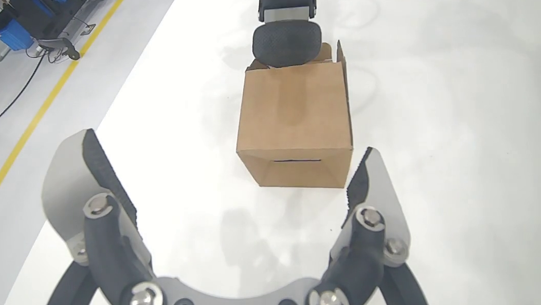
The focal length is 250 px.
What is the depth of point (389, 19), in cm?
30.8
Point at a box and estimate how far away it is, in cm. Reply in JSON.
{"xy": [296, 124], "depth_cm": 17.8}
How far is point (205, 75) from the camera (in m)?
0.349
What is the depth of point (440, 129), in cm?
22.6
